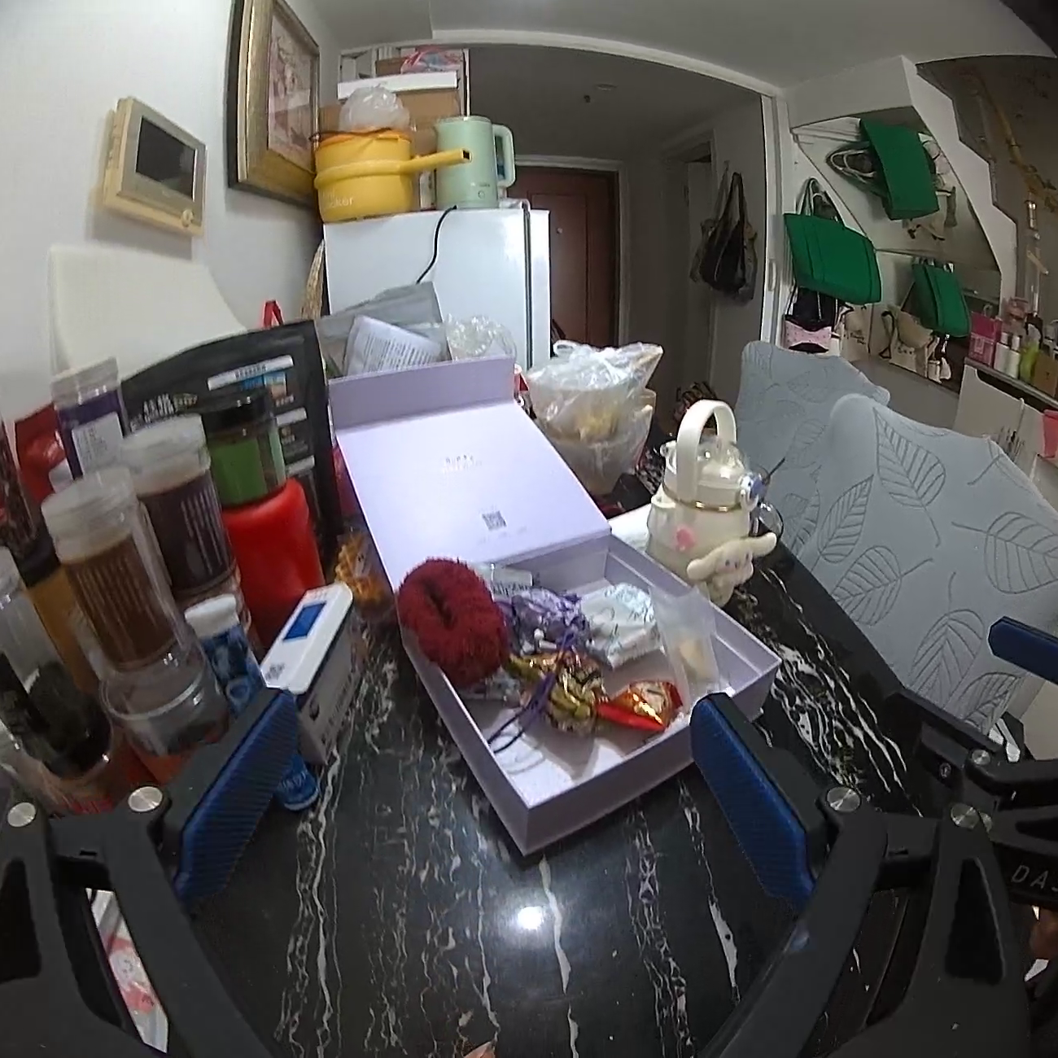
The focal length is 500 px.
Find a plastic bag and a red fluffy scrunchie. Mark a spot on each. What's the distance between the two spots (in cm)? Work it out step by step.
Plastic bag: pixel (475, 336), depth: about 81.1 cm
Red fluffy scrunchie: pixel (443, 601), depth: about 35.5 cm
Offset across the image: about 40.7 cm
Depth offset = 81.1 - 35.5 = 45.6 cm
Distance = sqrt(offset across the image^2 + depth offset^2) = sqrt(40.7^2 + 45.6^2) = 61.1 cm
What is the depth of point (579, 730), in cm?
31.1
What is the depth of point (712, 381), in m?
2.401
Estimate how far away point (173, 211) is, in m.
0.424
